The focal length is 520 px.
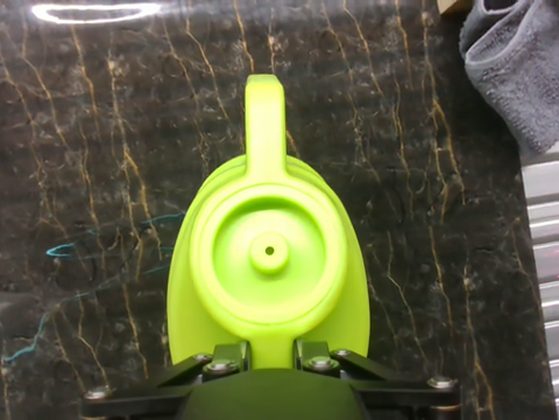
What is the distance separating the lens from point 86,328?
48.8 centimetres

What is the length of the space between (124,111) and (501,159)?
1.182ft

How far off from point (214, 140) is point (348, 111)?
0.424 ft

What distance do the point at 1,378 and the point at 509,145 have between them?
1.718 feet

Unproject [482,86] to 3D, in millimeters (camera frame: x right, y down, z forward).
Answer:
(173, -104, 447)

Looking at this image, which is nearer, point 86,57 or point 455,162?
point 86,57

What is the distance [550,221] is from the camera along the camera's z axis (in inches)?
20.44

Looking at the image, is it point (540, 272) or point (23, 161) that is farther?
point (540, 272)

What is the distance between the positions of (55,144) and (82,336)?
0.177 metres

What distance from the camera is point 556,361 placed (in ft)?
1.732

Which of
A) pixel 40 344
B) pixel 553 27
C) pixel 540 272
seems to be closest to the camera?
pixel 553 27

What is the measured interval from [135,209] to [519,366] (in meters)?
0.403

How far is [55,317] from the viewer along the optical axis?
486mm

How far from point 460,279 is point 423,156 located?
12.4 centimetres

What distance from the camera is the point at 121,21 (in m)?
0.478

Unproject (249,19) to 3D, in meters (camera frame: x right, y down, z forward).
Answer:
(-0.027, -0.176, 0.486)

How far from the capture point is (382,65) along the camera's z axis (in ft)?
1.633

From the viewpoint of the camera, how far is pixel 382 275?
507 millimetres

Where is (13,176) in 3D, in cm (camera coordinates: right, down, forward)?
(-24.0, -3.0, 47.7)

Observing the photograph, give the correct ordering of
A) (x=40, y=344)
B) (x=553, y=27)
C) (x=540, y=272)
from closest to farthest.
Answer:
(x=553, y=27) → (x=40, y=344) → (x=540, y=272)

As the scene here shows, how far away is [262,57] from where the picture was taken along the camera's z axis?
0.489m

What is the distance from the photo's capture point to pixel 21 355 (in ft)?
1.592
